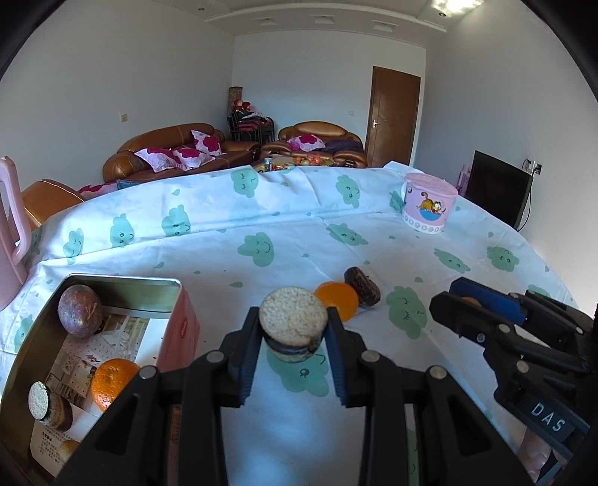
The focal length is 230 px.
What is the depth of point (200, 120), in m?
2.924
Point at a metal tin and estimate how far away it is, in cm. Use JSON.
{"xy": [165, 296], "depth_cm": 16.8}
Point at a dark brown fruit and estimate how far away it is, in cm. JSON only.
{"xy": [368, 292], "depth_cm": 19.5}
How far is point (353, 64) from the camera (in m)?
2.824
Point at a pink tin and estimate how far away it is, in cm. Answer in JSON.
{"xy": [428, 196], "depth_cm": 31.4}
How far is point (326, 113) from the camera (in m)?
3.421
